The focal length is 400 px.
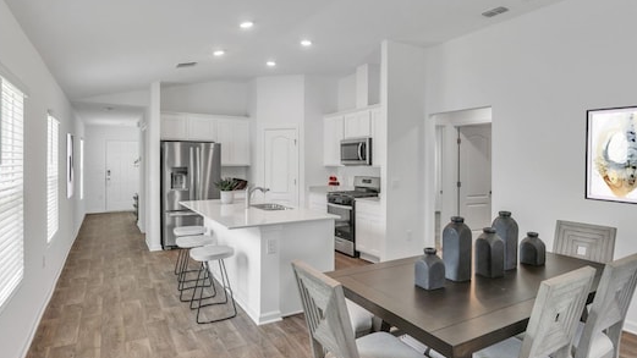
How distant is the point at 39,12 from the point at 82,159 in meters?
8.36

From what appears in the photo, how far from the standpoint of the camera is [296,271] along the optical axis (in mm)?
1821

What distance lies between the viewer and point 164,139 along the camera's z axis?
6.67 metres

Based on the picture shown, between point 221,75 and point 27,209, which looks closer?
point 27,209

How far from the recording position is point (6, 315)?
2.55 m

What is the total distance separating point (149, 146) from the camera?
22.0 feet

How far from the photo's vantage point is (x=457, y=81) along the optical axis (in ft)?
15.0

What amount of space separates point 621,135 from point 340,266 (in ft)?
11.3

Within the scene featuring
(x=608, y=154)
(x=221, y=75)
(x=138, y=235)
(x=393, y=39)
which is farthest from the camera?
(x=138, y=235)

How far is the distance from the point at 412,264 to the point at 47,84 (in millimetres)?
4141

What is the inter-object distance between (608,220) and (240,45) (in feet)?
13.2

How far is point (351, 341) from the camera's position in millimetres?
1567

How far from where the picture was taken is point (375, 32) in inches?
174

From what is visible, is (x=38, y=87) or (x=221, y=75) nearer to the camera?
(x=38, y=87)

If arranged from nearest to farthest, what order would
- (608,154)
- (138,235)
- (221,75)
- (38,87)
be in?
1. (608,154)
2. (38,87)
3. (221,75)
4. (138,235)

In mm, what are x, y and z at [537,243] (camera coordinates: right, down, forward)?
(1344, 397, 2357)

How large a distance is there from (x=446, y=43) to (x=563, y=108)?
1693 millimetres

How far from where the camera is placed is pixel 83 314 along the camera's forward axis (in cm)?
379

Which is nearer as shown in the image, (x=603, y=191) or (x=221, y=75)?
(x=603, y=191)

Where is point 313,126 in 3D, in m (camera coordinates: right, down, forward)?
(-0.07, -0.89, 6.81)

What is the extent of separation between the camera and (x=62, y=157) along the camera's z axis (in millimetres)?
5788

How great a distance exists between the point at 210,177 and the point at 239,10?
12.5 feet

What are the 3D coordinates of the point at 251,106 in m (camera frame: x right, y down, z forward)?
(-1.19, -1.30, 7.31)
